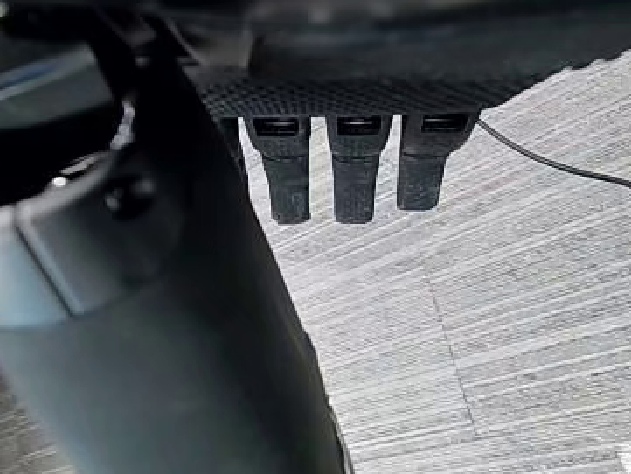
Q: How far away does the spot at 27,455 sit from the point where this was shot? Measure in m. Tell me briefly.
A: The spot at 27,455 sits 1.148 m from the camera.
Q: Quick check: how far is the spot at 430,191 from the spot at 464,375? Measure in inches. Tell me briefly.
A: The spot at 430,191 and the spot at 464,375 sit about 21.7 in from each other.
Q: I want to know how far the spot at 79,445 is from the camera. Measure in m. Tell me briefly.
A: The distance from the camera to the spot at 79,445 is 0.064 m.
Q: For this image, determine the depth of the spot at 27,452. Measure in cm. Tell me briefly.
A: Relative to the camera, the spot at 27,452 sits at a depth of 115.0 cm.
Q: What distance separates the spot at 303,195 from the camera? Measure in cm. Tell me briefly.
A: The spot at 303,195 appears at a camera distance of 17.2 cm.
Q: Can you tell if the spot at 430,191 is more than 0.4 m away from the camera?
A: Nope
